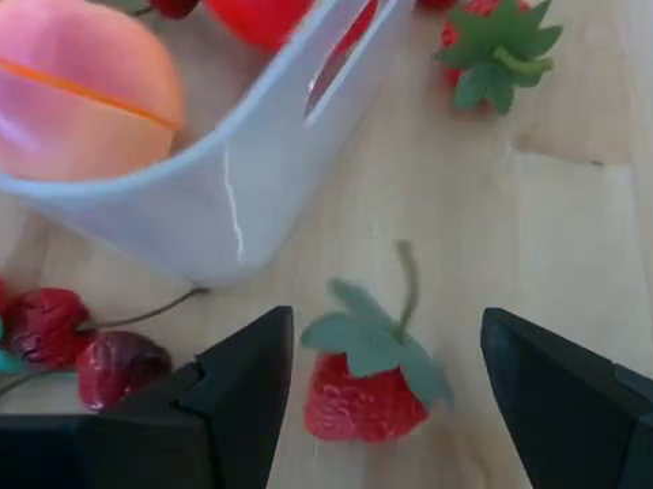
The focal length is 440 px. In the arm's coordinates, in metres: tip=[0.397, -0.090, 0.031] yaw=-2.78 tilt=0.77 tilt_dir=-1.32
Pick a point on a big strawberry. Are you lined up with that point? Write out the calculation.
Big strawberry: at (498, 41)
Going straight down, the gripper lands at: (380, 338)
Error right in the image ≈ 0.036 m
Error up in the image ≈ 0.088 m
Image right, in the arm's axes = (cos(yaw), sin(yaw)) = (cos(-2.78), sin(-2.78)) = (-0.935, -0.354)
Image up, in the arm's axes = (-sin(yaw), cos(yaw)) = (0.354, -0.935)
Move = error right * image right + error up * image up = 0.036 * (-0.935, -0.354) + 0.088 * (0.354, -0.935) = (-0.003, -0.095) m
Target = tip + move = (0.397, -0.090) + (-0.003, -0.095) = (0.394, -0.185) m
Distance to move = sqrt((-0.003)^2 + (-0.095)^2) = 0.095 m
Lined up (within 0.02 m)? 0.095 >= 0.02, so no
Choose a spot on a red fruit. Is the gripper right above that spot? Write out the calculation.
Red fruit: at (44, 314)
Going straight down, the gripper lands at: (380, 338)
Error right in the image ≈ -0.086 m
Error up in the image ≈ 0.002 m
Image right, in the arm's axes = (cos(yaw), sin(yaw)) = (cos(-2.78), sin(-2.78)) = (-0.935, -0.354)
Image up, in the arm's axes = (-sin(yaw), cos(yaw)) = (0.354, -0.935)
Move = error right * image right + error up * image up = -0.086 * (-0.935, -0.354) + 0.002 * (0.354, -0.935) = (0.081, 0.029) m
Target = tip + move = (0.397, -0.090) + (0.081, 0.029) = (0.478, -0.061) m
Distance to move = sqrt(0.081^2 + 0.029^2) = 0.086 m
Lined up (within 0.02 m)? 0.086 >= 0.02, so no
